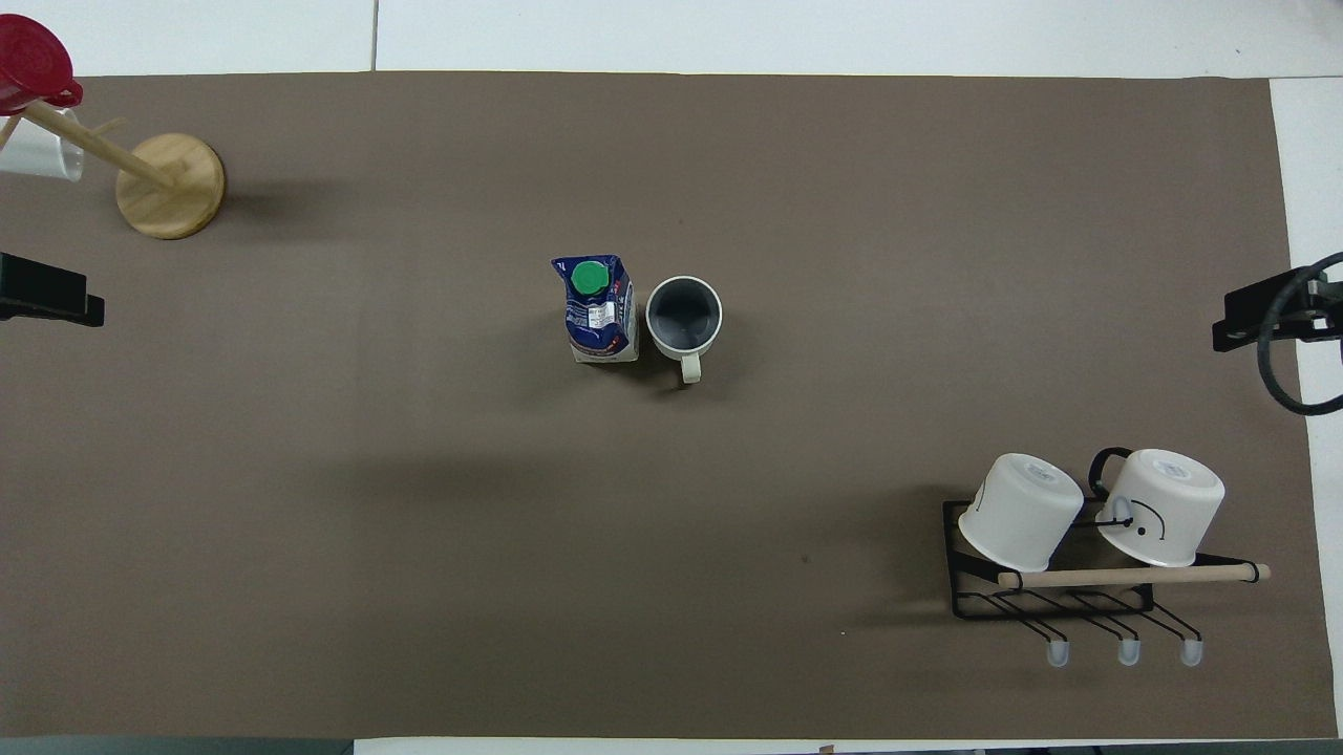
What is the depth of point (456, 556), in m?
0.839
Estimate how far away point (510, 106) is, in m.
0.891
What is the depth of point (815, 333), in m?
0.863
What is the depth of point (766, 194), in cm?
88.1
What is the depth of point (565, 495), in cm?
84.2
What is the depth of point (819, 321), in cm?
86.7
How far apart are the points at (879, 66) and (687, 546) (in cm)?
64.3
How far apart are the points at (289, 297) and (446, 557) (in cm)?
36.8
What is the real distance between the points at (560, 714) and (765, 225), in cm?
62.0
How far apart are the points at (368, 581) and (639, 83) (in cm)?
67.8
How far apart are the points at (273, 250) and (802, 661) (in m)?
0.796
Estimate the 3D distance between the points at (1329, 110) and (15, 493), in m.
1.653
